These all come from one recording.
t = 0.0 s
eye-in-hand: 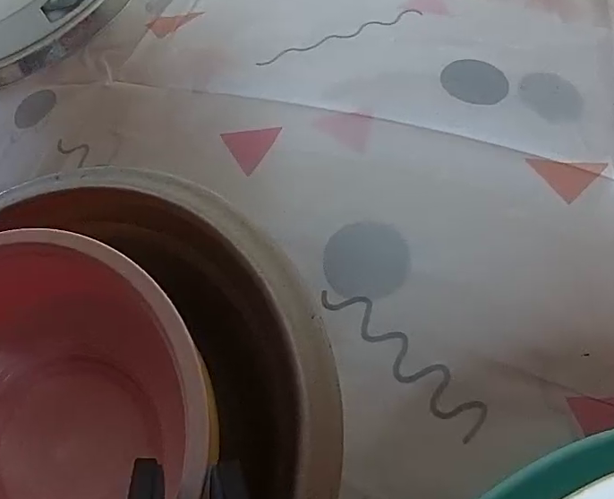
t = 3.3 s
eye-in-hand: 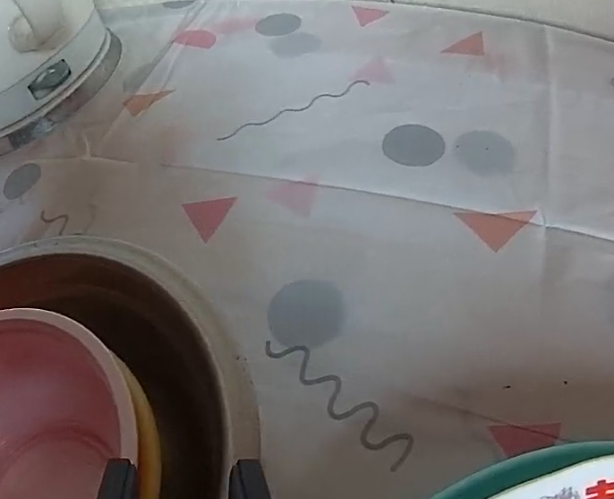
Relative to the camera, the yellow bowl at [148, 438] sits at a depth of 136mm.
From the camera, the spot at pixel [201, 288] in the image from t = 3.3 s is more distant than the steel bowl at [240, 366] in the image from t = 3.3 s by 82mm.
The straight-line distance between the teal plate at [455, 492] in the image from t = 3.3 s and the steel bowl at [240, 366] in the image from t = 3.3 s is 78mm.
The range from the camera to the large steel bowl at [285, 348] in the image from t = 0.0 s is 128mm.
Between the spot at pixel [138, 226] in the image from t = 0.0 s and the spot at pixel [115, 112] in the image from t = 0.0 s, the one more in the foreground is the spot at pixel [138, 226] in the image from t = 0.0 s.
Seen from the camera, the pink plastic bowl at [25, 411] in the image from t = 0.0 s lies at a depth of 164mm.
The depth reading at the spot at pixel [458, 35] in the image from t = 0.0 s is 251mm.
